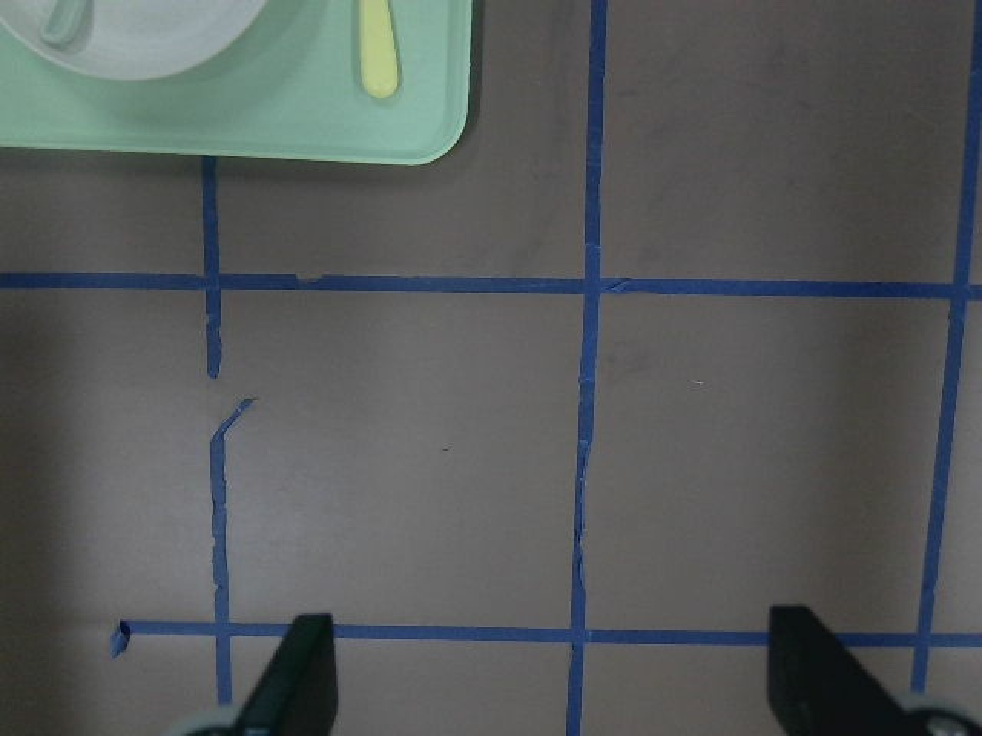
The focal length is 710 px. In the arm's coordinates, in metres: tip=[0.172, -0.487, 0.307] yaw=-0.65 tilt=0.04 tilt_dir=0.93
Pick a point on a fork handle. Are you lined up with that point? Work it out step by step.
Fork handle: pixel (376, 52)
Spot straight below the gripper: (517, 428)
Gap right in the image: about -0.082 m
Gap up in the image: about 0.238 m
Image right, in the arm's axes = (cos(yaw), sin(yaw)) = (cos(-0.65), sin(-0.65)) = (0.796, -0.605)
Image up, in the arm's axes = (-sin(yaw), cos(yaw)) = (0.605, 0.796)
Move = gap right * image right + gap up * image up = -0.082 * (0.796, -0.605) + 0.238 * (0.605, 0.796) = (0.079, 0.239) m
Goal = tip + move = (0.172, -0.487) + (0.079, 0.239) = (0.251, -0.248) m
Distance to move = sqrt(0.079^2 + 0.239^2) = 0.252 m
Lined up (within 0.02 m)? 0.252 >= 0.02, so no
